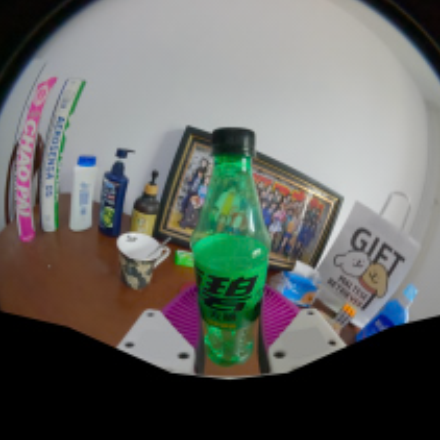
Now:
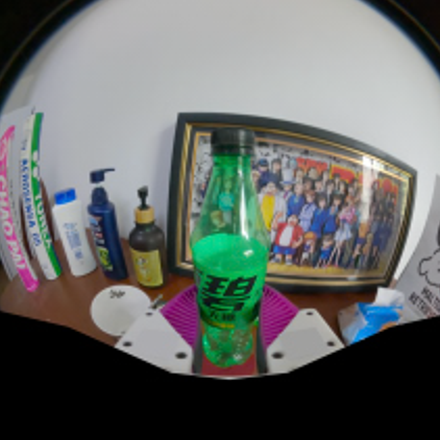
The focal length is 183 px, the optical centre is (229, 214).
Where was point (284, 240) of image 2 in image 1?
hidden
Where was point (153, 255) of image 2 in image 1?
[151, 218]
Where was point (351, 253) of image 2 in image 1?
[280, 242]
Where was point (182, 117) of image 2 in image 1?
[189, 129]
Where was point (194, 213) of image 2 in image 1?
[179, 196]
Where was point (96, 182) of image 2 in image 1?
[119, 157]
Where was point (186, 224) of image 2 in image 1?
[173, 203]
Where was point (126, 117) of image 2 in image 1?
[140, 110]
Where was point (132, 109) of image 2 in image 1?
[147, 106]
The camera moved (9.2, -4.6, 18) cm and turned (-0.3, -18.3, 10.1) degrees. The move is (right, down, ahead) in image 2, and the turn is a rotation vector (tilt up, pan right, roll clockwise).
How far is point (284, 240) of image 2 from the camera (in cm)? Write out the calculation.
In image 1: hidden, so can't triangulate
Depth ≈ 36.1 cm
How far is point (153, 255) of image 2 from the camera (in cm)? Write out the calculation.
In image 1: (151, 218)
Lens distortion: too large to triangulate
Depth ≈ 30.9 cm
